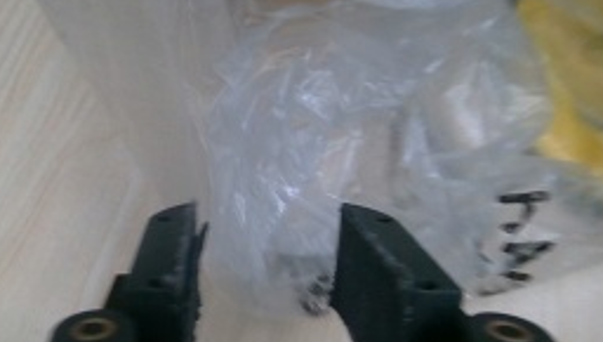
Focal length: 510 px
From the viewpoint of this photo, point (217,168) is 18.1 centimetres away.
From the viewpoint of this photo, point (170,107) is 19.0 centimetres away.
The distance from the camera to point (189,284) comes out to 8.0 centimetres.
The image puts point (573,305) at a depth of 17.9 centimetres.
Judging by eye, point (378,286) is 8.5 centimetres from the camera.
The camera sees point (173,64) at a depth of 19.7 centimetres.
Judging by eye, point (62,262) is 16.7 centimetres from the camera.
